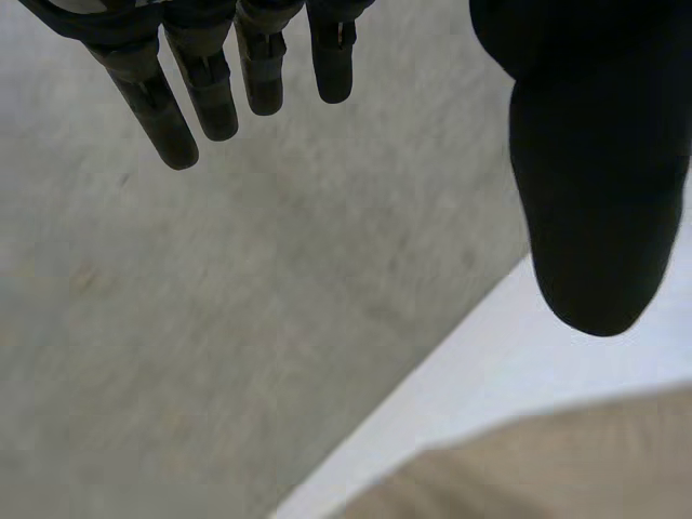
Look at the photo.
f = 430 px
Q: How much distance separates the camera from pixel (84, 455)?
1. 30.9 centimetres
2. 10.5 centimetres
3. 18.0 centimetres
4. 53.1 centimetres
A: 4. 53.1 centimetres
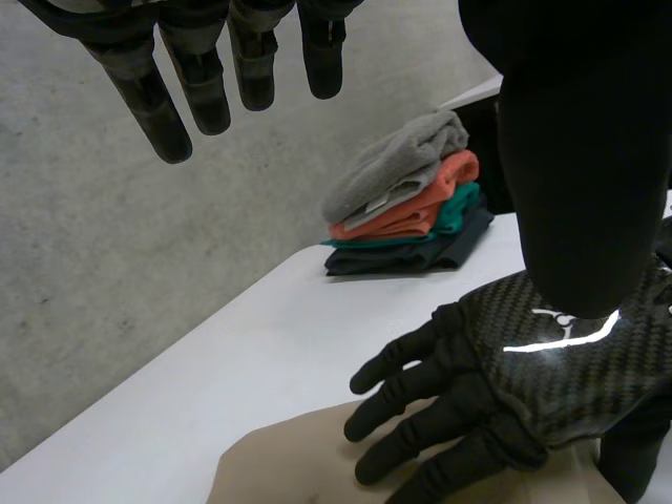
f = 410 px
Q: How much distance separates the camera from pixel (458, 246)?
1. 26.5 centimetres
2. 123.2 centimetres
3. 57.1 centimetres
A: 3. 57.1 centimetres
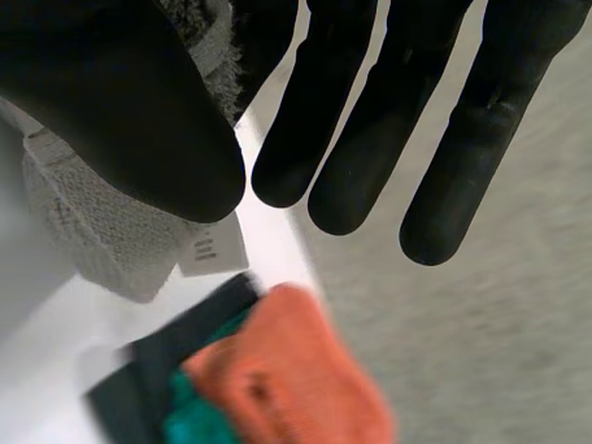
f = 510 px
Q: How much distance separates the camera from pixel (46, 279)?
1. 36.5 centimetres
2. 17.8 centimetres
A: 1. 36.5 centimetres
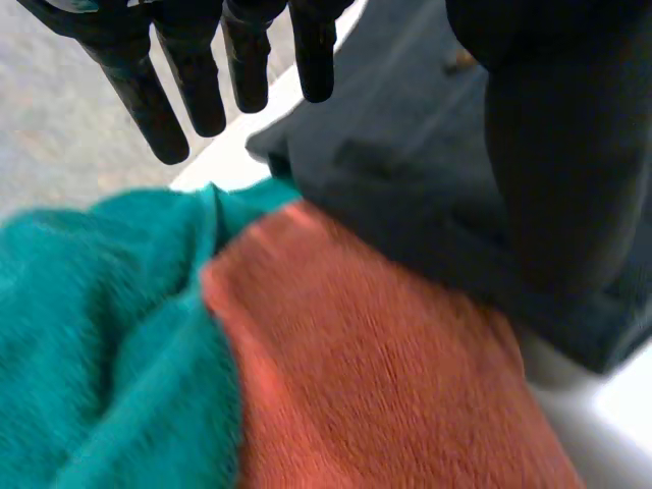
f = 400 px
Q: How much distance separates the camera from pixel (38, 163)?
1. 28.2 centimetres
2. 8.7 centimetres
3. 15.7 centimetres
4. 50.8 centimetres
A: 4. 50.8 centimetres
